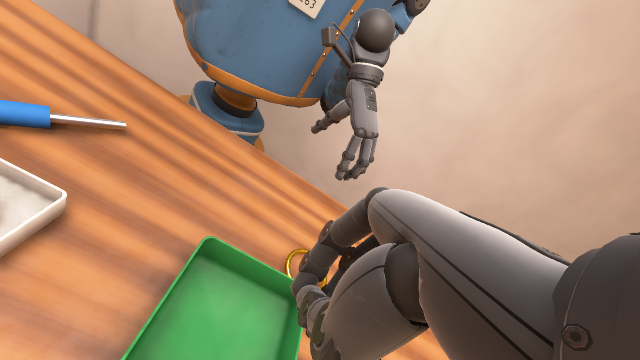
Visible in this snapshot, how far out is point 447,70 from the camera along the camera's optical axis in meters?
1.29

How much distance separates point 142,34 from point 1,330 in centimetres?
170.3

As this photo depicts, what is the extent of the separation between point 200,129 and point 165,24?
4.393 feet

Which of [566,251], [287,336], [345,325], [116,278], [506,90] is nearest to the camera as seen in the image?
[345,325]

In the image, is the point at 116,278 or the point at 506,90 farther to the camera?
the point at 506,90

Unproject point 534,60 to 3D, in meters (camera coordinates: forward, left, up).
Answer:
(1.215, -1.014, 0.565)

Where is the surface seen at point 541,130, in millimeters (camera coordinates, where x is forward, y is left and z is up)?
(1394, -1200, 268)

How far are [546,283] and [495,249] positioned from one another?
1.2cm

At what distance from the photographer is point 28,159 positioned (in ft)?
0.88

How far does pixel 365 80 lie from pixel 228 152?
0.27m

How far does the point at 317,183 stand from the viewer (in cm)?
183.6

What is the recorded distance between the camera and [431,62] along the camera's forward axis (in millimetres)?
1285

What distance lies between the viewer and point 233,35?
18.70 inches

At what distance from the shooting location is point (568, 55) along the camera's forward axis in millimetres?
1184

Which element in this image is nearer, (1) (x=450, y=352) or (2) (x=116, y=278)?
(1) (x=450, y=352)

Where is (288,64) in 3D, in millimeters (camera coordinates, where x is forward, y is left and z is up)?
(555, 68, 249)

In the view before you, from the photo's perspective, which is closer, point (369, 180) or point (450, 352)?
point (450, 352)

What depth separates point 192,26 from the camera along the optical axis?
1.558 feet

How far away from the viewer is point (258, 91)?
57.3 centimetres

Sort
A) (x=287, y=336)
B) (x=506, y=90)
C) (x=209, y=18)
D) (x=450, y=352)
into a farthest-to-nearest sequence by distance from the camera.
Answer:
(x=506, y=90), (x=209, y=18), (x=287, y=336), (x=450, y=352)

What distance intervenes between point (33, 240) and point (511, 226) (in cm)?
225.0

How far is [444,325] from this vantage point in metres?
0.06

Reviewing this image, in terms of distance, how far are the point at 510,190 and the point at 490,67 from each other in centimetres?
81.4
